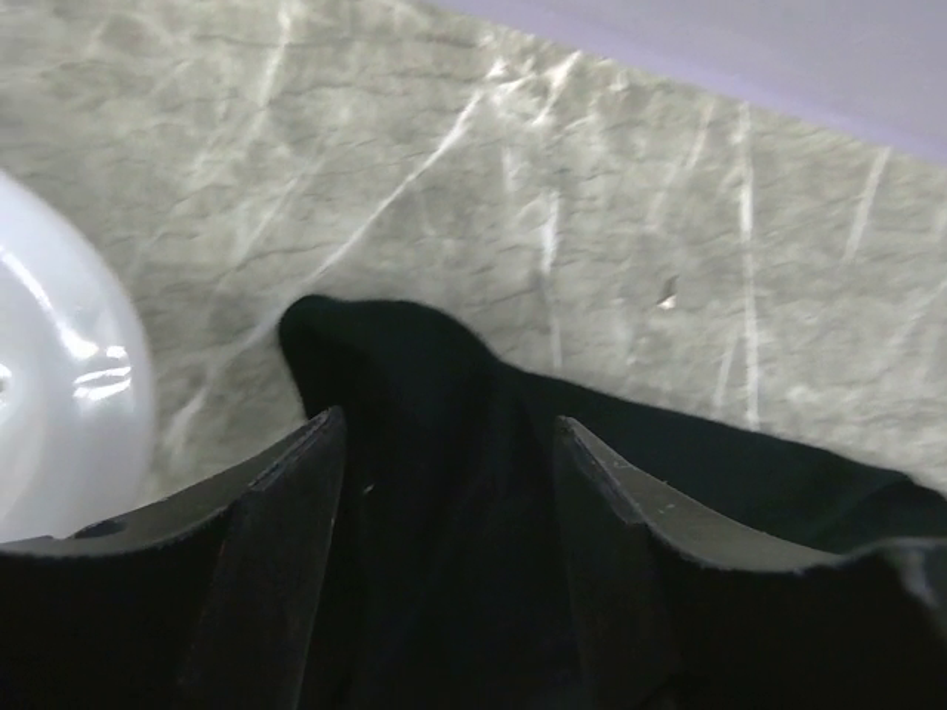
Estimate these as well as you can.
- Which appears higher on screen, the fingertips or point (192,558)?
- The fingertips.
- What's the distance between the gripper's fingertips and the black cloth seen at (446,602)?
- 86 millimeters.
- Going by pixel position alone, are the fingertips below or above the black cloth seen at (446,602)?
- Above.
